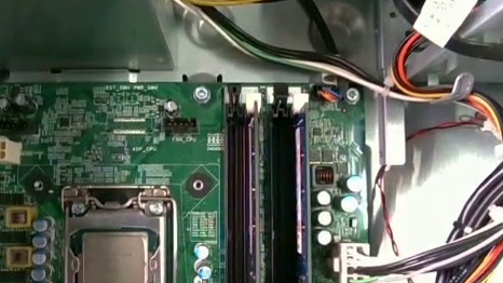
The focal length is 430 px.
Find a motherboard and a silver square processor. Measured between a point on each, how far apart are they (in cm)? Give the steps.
Motherboard: at (94, 236), depth: about 19.5 cm
Silver square processor: at (116, 257), depth: about 19.4 cm
Offset across the image: about 1.4 cm
Depth offset = 19.5 - 19.4 = 0.1 cm
Distance = sqrt(offset across the image^2 + depth offset^2) = sqrt(1.4^2 + 0.1^2) = 1.4 cm
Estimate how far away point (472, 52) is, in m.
0.144
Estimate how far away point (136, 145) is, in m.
0.203
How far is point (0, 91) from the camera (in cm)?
20.3
